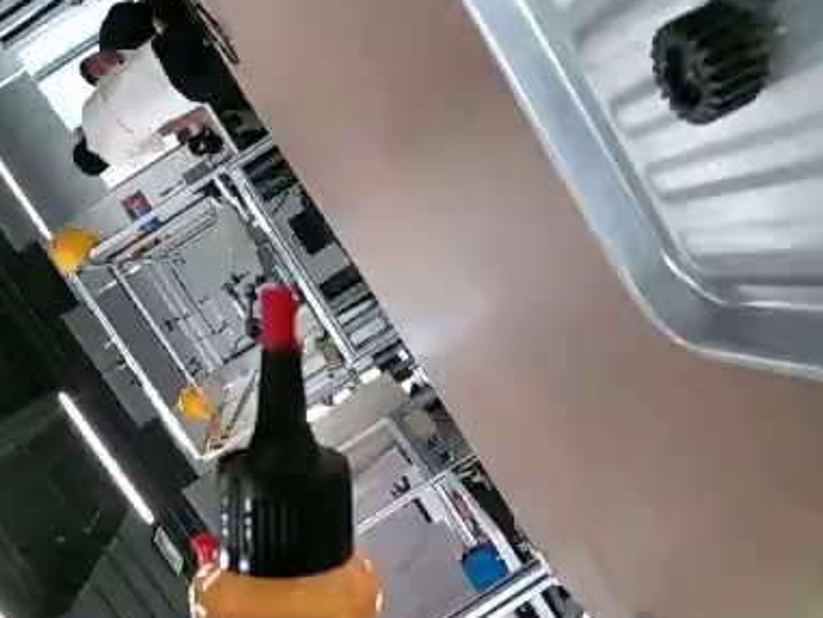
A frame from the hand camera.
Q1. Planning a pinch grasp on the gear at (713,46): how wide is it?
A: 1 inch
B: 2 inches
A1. A: 1 inch

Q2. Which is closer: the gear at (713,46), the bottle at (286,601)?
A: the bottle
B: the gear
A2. A: the bottle

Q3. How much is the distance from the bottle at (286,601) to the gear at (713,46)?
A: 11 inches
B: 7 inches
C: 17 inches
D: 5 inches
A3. D: 5 inches

